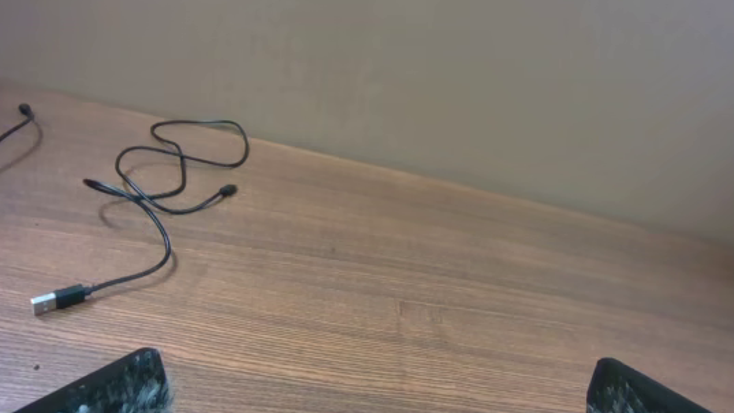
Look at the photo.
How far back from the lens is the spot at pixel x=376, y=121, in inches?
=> Depth: 24.5 in.
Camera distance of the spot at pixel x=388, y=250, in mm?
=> Around 456 mm.
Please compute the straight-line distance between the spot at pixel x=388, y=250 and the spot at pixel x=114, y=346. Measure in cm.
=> Roughly 25.5 cm.
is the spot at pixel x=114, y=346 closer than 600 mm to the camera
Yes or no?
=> Yes.
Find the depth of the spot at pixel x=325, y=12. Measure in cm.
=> 55.6 cm or so.
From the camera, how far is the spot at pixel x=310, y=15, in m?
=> I'd say 0.558 m.
